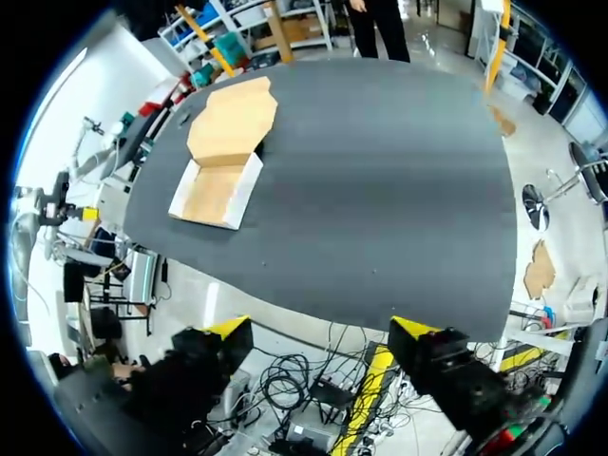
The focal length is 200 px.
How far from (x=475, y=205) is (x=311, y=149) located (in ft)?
1.035

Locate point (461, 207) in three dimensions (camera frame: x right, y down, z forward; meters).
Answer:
(0.236, -0.059, 0.262)

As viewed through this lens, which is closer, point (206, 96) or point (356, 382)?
point (206, 96)

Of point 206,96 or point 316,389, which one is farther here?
point 316,389

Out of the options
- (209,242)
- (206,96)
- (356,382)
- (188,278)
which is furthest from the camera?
(188,278)

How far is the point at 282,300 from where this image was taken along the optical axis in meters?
0.298

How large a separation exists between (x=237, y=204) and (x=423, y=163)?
0.333m

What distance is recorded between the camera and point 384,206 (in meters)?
0.292

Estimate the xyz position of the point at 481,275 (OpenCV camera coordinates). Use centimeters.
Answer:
(25.8, 5.0, 23.3)

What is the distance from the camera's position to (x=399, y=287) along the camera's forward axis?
0.263 metres

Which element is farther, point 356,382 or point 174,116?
point 356,382

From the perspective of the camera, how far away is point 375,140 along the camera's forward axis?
1.054 ft

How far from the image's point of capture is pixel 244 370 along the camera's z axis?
932 millimetres

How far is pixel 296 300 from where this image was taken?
0.961 feet

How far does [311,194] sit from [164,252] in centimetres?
39.2

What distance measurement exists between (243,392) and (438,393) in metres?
1.189

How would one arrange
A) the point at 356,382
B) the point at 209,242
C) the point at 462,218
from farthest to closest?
1. the point at 356,382
2. the point at 209,242
3. the point at 462,218

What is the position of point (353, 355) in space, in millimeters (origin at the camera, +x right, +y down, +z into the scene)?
(181, 562, 875)

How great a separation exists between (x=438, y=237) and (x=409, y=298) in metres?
0.102

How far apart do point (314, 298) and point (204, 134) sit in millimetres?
429

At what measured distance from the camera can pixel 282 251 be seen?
314 millimetres

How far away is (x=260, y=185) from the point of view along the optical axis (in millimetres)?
354

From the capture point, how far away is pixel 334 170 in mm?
325
